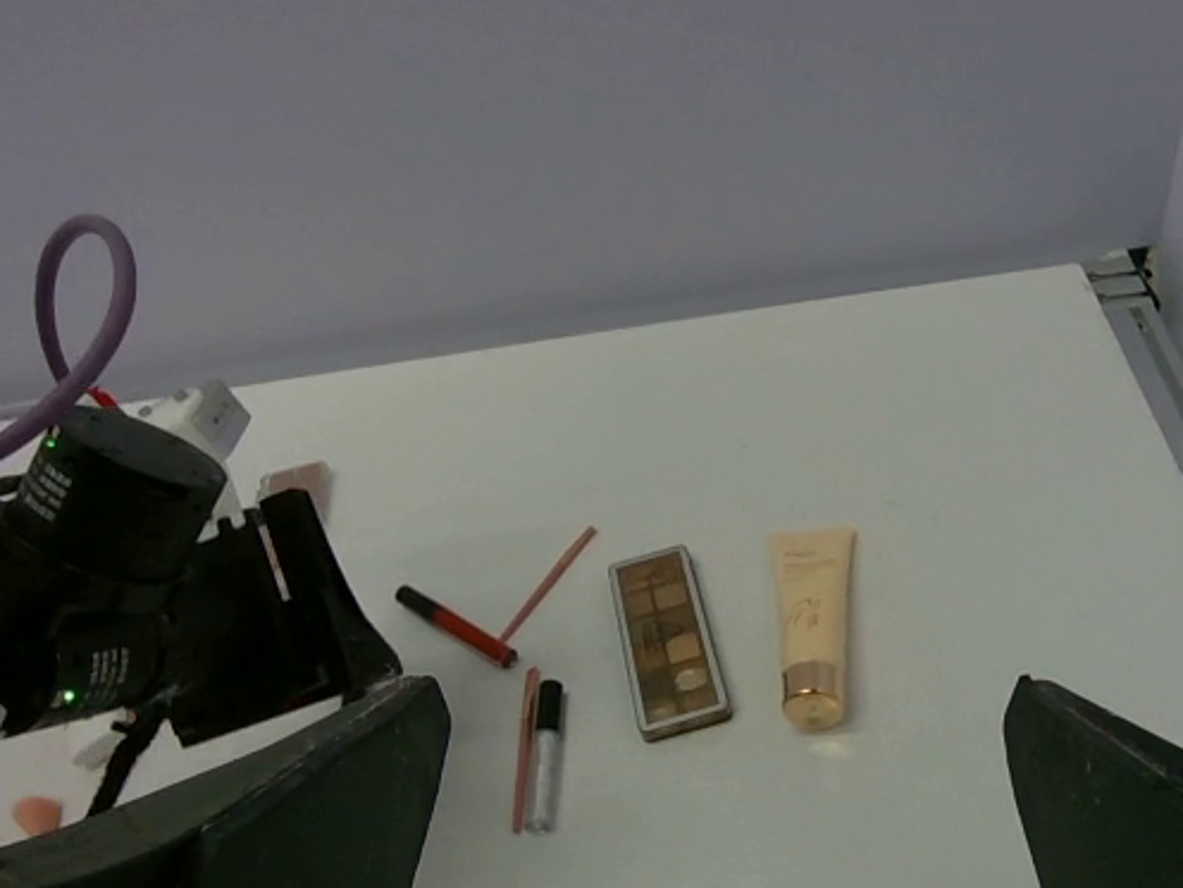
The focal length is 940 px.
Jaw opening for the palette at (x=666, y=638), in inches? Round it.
2
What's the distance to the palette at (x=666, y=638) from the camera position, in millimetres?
552
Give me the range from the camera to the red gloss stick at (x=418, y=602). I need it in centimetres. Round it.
60
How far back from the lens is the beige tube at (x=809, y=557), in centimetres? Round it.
57
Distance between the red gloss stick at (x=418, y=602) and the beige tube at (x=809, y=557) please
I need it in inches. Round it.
10
